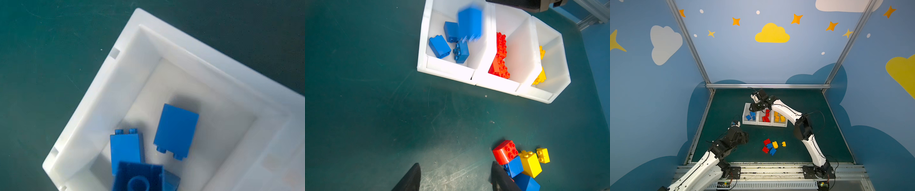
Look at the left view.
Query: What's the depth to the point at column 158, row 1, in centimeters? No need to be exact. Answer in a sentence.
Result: The depth of the point at column 158, row 1 is 23 cm.
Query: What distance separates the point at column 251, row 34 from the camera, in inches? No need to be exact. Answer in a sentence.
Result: From the viewpoint of this photo, the point at column 251, row 34 is 8 in away.
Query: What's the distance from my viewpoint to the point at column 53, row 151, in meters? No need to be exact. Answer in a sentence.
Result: The point at column 53, row 151 has a depth from the camera of 0.15 m.
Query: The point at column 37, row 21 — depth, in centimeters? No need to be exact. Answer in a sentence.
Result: From the viewpoint of this photo, the point at column 37, row 21 is 28 cm away.
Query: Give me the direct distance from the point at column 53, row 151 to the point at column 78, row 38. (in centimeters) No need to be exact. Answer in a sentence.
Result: Measured point to point, the point at column 53, row 151 and the point at column 78, row 38 are 15 cm apart.
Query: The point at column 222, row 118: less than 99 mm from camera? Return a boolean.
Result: false
